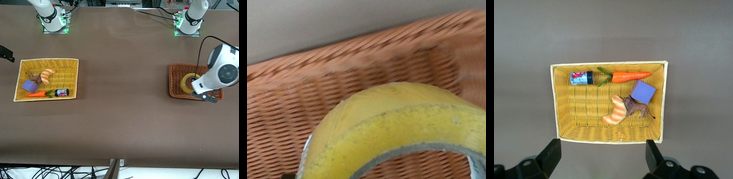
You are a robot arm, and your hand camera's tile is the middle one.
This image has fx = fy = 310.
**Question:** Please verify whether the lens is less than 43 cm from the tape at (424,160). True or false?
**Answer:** true

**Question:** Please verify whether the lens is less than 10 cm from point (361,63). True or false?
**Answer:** false

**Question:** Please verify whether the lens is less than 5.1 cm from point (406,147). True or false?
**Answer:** false

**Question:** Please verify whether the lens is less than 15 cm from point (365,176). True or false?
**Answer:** false

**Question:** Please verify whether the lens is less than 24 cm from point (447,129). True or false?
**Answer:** true

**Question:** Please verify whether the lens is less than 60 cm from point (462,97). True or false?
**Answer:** true

